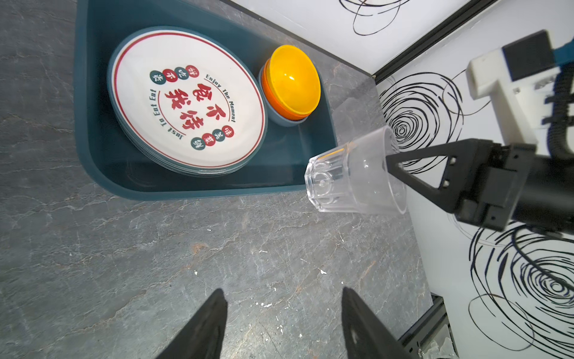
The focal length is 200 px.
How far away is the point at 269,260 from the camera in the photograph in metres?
0.33

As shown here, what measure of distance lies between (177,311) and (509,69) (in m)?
0.40

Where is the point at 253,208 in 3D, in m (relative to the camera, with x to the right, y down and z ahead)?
(-0.052, 0.041, 0.331)

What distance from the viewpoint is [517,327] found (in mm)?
496

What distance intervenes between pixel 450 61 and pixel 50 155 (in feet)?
2.94

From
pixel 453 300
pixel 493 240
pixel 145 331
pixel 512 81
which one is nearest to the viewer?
pixel 512 81

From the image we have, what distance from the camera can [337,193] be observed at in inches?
8.49

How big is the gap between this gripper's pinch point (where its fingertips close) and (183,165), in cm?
20.3

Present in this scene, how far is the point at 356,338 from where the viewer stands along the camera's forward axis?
76 millimetres

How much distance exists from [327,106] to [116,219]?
1.205 ft

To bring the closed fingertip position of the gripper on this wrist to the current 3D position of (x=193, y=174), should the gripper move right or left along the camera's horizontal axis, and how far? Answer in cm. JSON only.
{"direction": "left", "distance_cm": 11.8}

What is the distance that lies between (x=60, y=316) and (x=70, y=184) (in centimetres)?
12.1

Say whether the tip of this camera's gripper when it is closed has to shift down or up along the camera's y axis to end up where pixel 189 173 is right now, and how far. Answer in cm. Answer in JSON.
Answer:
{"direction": "up", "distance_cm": 6.2}

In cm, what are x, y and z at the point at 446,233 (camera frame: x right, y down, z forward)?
(48.6, 14.3, 60.4)

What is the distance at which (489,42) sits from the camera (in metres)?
0.53

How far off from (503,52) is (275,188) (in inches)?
9.90

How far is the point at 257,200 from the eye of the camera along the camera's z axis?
33.9 centimetres

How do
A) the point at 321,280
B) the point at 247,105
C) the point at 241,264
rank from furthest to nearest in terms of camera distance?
the point at 321,280
the point at 247,105
the point at 241,264

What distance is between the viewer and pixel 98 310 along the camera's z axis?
20.6 centimetres

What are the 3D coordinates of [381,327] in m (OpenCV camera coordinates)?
(0.033, 0.046, 0.068)

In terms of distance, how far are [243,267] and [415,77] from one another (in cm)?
77.0

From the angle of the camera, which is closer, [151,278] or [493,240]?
[151,278]

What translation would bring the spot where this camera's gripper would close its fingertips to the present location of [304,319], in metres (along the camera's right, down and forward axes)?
(0.033, 0.164, 0.242)

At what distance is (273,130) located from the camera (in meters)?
0.39

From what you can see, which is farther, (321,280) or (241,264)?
(321,280)

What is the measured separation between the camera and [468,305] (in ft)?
1.86

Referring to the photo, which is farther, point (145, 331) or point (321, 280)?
point (321, 280)
